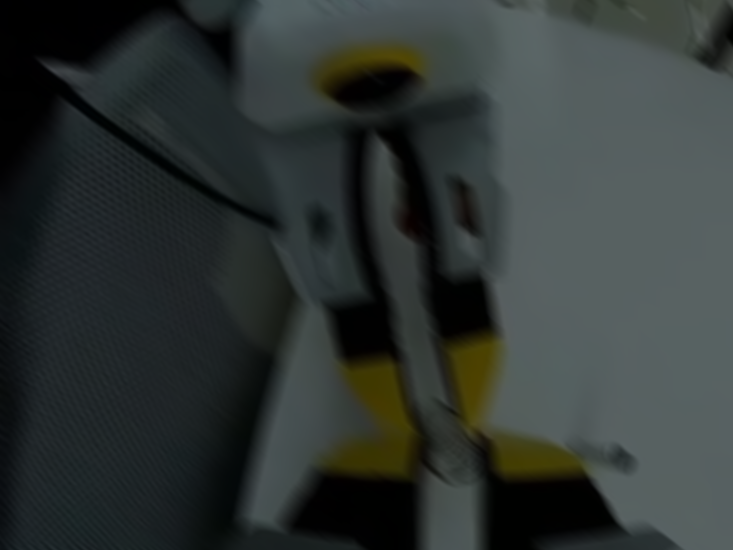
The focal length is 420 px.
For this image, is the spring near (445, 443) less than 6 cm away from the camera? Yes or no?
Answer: No
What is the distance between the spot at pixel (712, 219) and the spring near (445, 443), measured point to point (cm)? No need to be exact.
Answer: ~30 cm
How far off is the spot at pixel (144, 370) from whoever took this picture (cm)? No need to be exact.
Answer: ~20 cm
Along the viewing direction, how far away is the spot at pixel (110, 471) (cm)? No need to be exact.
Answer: ~18 cm
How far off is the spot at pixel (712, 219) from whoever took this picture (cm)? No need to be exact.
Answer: ~25 cm
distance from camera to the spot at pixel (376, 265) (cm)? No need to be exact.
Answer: ~15 cm
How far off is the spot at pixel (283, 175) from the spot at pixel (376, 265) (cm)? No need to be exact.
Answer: ~5 cm
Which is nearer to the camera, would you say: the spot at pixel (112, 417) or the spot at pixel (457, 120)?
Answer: The spot at pixel (457, 120)
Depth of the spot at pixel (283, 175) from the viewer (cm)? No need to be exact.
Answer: ~14 cm
